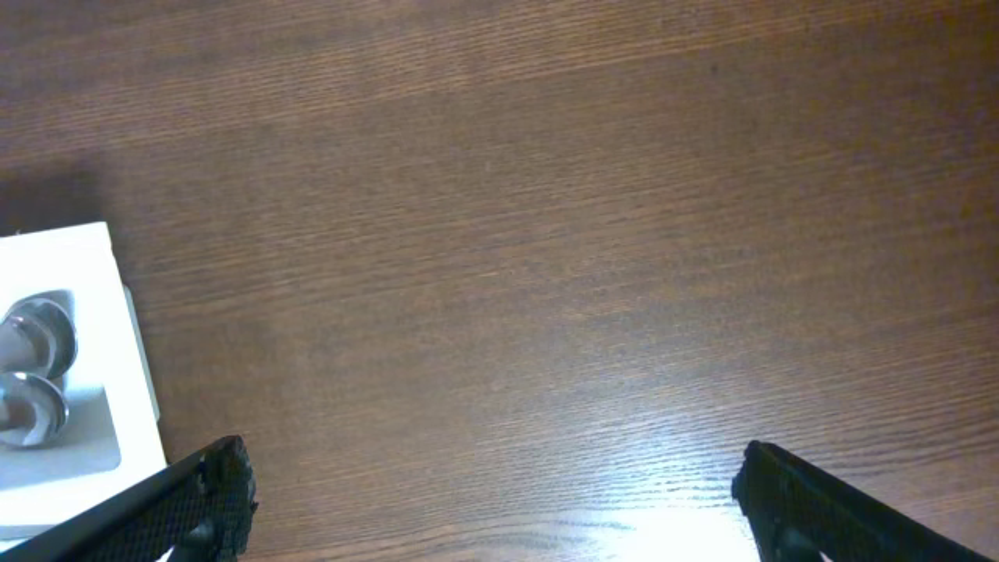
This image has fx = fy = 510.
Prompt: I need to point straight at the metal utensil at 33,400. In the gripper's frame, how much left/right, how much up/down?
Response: left by 229 mm, then down by 86 mm

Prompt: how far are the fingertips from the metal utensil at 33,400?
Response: ~276 mm

